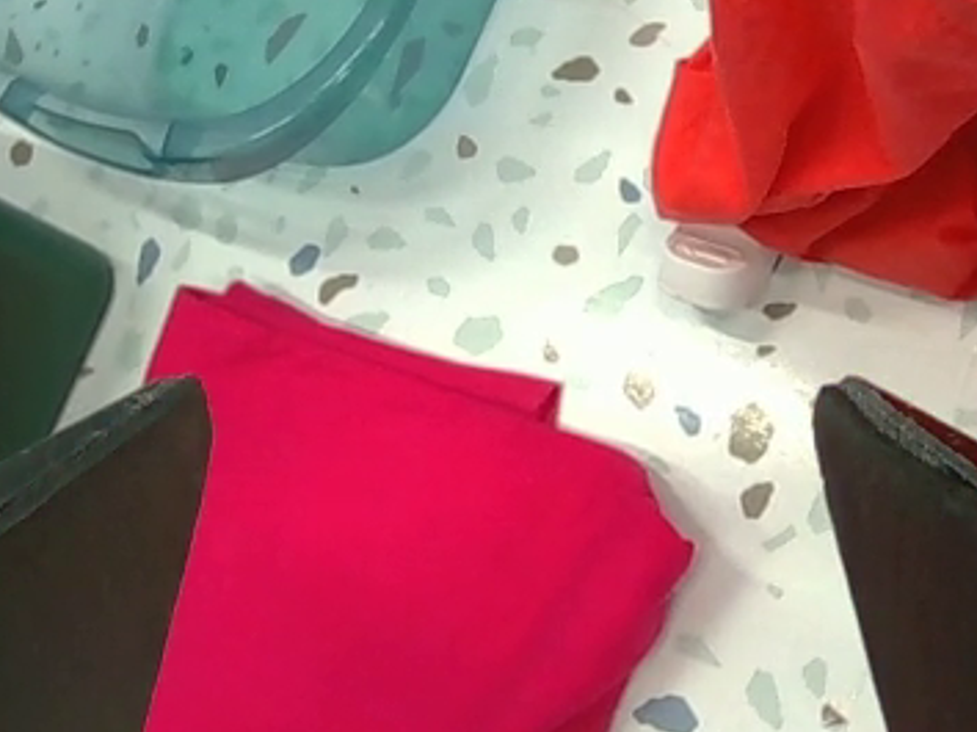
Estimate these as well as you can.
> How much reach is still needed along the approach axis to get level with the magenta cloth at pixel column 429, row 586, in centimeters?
6.8
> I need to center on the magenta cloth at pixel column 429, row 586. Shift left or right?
left
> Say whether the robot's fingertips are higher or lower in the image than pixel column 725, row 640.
higher
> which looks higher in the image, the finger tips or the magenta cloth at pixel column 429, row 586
the finger tips
